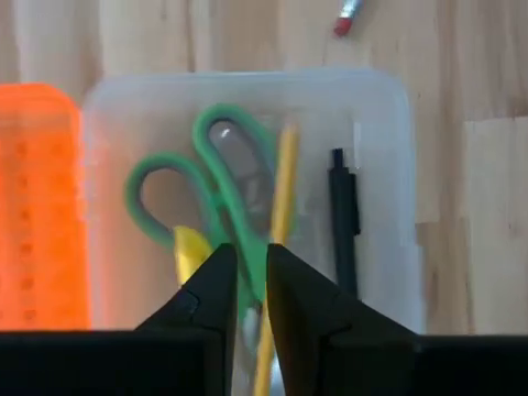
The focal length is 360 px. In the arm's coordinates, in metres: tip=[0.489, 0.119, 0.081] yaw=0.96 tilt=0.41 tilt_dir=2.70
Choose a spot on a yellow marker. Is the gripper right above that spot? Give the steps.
Yellow marker: pixel (283, 199)
Where the gripper would land: (255, 249)
Error right in the image ≈ 0.013 m
Error up in the image ≈ 0.024 m
Image right, in the arm's axes = (cos(yaw), sin(yaw)) = (cos(0.96), sin(0.96)) = (0.574, 0.819)
Image up, in the arm's axes = (-sin(yaw), cos(yaw)) = (-0.819, 0.574)
Move = error right · image right + error up · image up = 0.013 · (0.574, 0.819) + 0.024 · (-0.819, 0.574) = (-0.012, 0.024) m
New position = tip + move = (0.489, 0.119) + (-0.012, 0.024) = (0.477, 0.143) m
Length of the move = √((-0.012)² + 0.024²) = 0.027 m
Lined up (within 0.02 m)? 0.027 ≥ 0.02, so no
